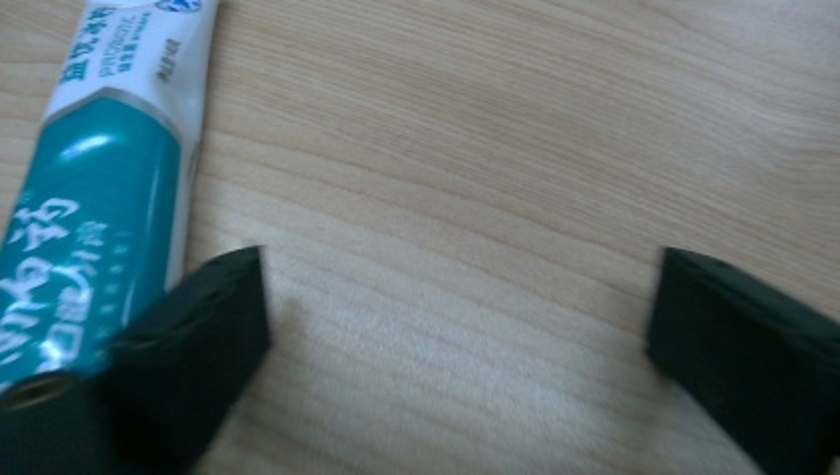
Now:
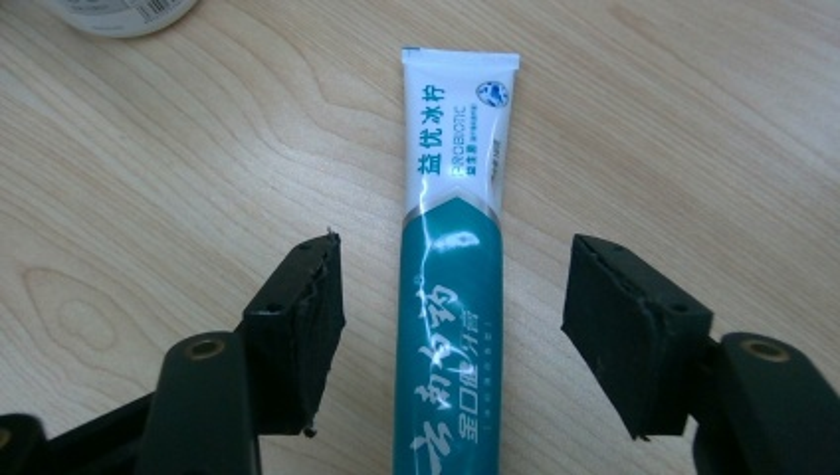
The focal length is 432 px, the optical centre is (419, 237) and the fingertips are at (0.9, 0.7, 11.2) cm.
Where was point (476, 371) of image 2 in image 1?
[90, 296]
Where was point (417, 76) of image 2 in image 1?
[92, 7]
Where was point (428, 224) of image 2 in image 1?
[56, 132]
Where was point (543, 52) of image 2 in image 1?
out of view
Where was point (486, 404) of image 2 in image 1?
[97, 344]
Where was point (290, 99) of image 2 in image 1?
out of view
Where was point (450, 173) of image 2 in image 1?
[97, 74]
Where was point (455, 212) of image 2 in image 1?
[96, 113]
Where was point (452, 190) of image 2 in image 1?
[95, 91]
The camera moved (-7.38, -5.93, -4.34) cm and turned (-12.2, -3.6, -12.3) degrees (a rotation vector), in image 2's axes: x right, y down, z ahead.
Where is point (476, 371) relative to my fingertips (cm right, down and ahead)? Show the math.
Match in image 1: (90, 296)
Lens distortion: small
Without the rotation = (90, 296) rotated by (12.2, 3.6, 12.3) degrees = (133, 137)
Parallax in x = 133 - 476 = -343 px
Pixels from centre = 133 - 419 = -286 px
Depth = (focal length · move right - pixels from centre · move ahead) / parallax = (432 · (-7.38) - (-286) · (-4.34)) / (-343) = (-3188.16 - 1241.24) / (-343) = -4429.4 / (-343) = 12.9 cm
Right of the camera = (x - centre x) · depth / focal length = (476 - 419) · 12.9 / 432 = 1.7 cm
Down from the camera = (y - centre y) · depth / focal length = (371 - 237) · 12.9 / 432 = 4.0 cm
From the fingertips = (right, down, depth) - fingertips = (1.7, 4.0, 12.9) - (0.9, 0.7, 11.2) = (0.8, 3.3, 1.7) cm
Is that point where the fingertips would close? no
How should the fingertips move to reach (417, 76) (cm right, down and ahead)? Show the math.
Match in image 1: (92, 7)
Lens distortion: small
Without the rotation = (92, 7) rotated by (12.2, 3.6, 12.3) degrees = (155, -188)
Parallax in y = -188 - 76 = -264 px
Pixels from centre = -188 - 237 = -425 px
Depth = (focal length · move down - pixels from centre · move ahead) / parallax = (432 · (-5.93) - (-425) · (-4.34)) / (-264) = (-2561.76 - 1844.5) / (-264) = -4406.26 / (-264) = 16.7 cm
Right of the camera = (x - centre x) · depth / focal length = (417 - 419) · 16.7 / 432 = -0.1 cm
Down from the camera = (y - centre y) · depth / focal length = (76 - 237) · 16.7 / 432 = -6.2 cm
From the fingertips = (right, down, depth) - fingertips = (-0.1, -6.2, 16.7) - (0.9, 0.7, 11.2) = (-1.0, -6.9, 5.5) cm
Is that point where the fingertips would close? no
